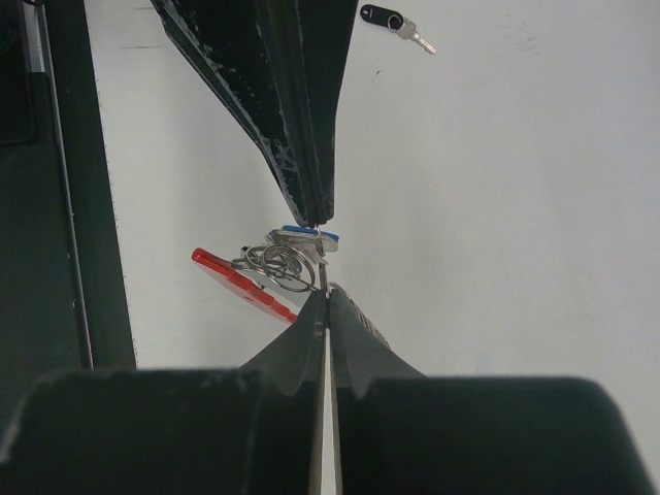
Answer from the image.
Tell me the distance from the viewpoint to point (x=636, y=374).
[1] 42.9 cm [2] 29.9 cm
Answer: 1
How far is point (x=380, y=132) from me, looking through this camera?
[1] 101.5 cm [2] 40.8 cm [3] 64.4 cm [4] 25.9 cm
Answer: 2
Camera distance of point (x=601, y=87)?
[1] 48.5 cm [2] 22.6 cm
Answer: 1
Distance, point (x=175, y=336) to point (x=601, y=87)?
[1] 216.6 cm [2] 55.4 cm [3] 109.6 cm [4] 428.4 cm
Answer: 2
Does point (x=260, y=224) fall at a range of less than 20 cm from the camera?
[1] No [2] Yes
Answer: 1
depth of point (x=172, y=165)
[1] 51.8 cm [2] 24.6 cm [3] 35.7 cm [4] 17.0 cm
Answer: 3
